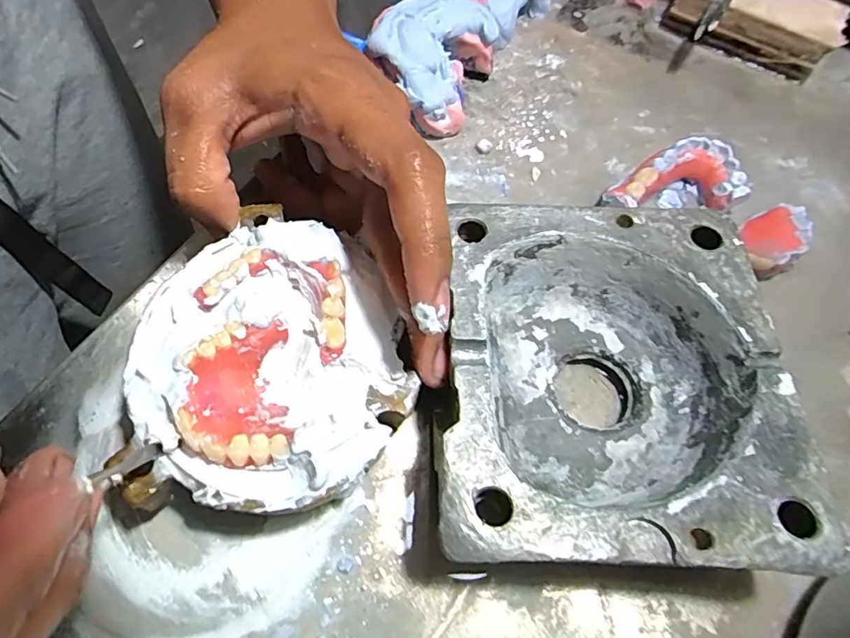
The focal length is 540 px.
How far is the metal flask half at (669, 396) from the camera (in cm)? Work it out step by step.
Endpoints: (439, 541), (845, 541)
Real size ≈ 14.8 cm
Size in the image = 845 - 439 = 406 px
Distance from the camera = focal length · real size / size in the image = 540 · 14.8 / 406 = 19.7 cm
